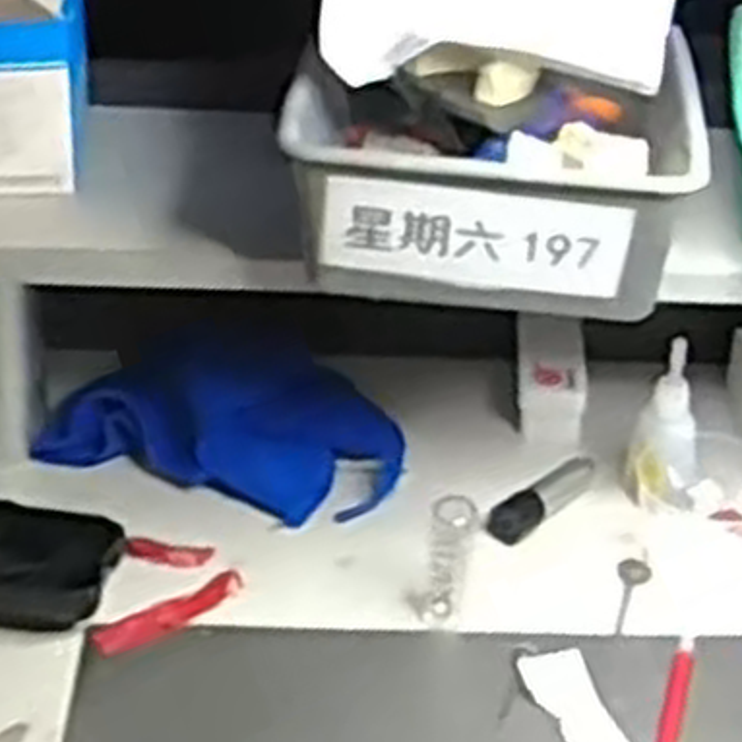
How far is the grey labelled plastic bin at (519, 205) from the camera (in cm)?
63.0
